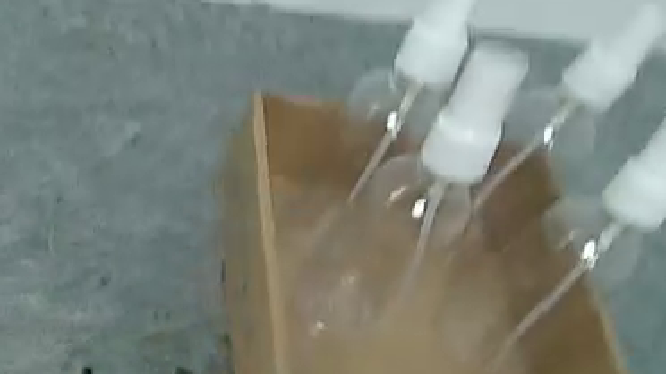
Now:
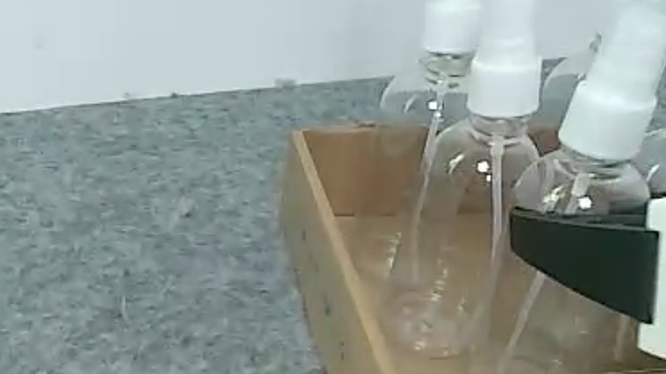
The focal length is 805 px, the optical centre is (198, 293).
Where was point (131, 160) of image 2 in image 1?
[84, 62]
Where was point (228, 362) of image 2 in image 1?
[142, 313]
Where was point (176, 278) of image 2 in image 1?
[107, 213]
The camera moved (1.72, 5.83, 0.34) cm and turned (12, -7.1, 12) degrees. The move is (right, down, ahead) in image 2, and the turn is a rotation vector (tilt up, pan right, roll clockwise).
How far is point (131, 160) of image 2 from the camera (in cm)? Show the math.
Same point in image 1: (84, 62)
Lens distortion: small
Corrected for the turn = (84, 62) rotated by (-12, 7.1, -12) degrees = (160, 254)
Parallax in y = 254 - 160 = 94 px
Pixels from centre = 254 - 293 = -39 px
Depth = (focal length × move down - pixels from centre × move ahead) / parallax = (805 × 5.83 - (-39) × 0.34) / 94 = (4693.15 - (-13.26)) / 94 = 4706.41 / 94 = 50.1 cm
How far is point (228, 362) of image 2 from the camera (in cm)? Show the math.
Same point in image 1: (142, 313)
Lens distortion: small
Corrected for the turn = (142, 313) rotated by (-12, 7.1, -12) degrees = (265, 485)
Parallax in y = 485 - 362 = 123 px
Pixels from centre = 485 - 293 = 192 px
Depth = (focal length × move down - pixels from centre × move ahead) / parallax = (805 × 5.83 - 192 × 0.34) / 123 = (4693.15 - 65.28) / 123 = 4627.87 / 123 = 37.6 cm
